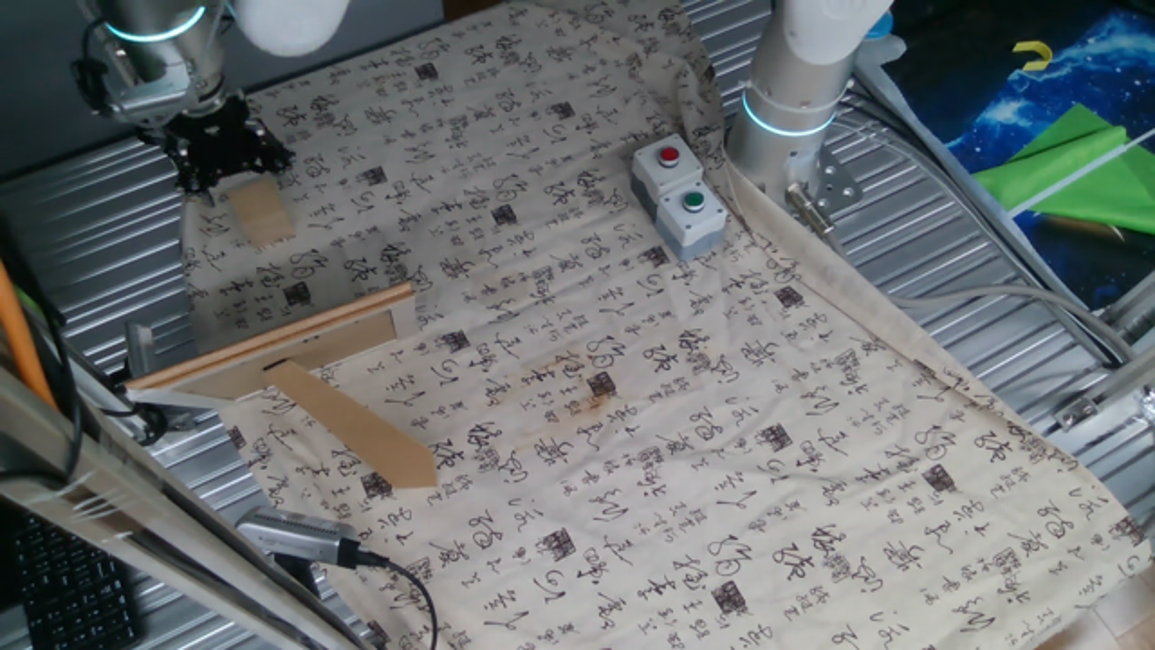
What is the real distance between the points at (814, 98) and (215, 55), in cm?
69.3
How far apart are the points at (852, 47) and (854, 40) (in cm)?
1.6
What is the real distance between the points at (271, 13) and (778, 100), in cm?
60.2
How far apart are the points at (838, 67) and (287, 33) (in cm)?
61.7
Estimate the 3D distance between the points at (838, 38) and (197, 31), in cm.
69.1
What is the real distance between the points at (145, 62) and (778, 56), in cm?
69.9
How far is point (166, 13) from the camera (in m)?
0.811
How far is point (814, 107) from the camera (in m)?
1.040
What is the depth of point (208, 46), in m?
0.874
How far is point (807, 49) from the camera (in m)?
0.958
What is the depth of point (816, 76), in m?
0.993
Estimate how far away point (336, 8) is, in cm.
77.7
